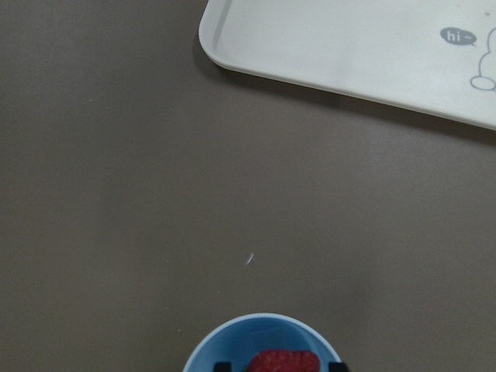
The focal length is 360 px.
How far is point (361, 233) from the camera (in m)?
0.253
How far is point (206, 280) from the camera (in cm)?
25.1
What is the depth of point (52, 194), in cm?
27.4
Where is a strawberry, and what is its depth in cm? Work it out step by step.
Location: (269, 360)
Edge pixels: (251, 360), (318, 360)
Size in the image = 318 - 251 = 67 px
Real size ≈ 2.8 cm
Distance = focal length × real size / size in the image = 360 × 2.8 / 67 = 15.0 cm
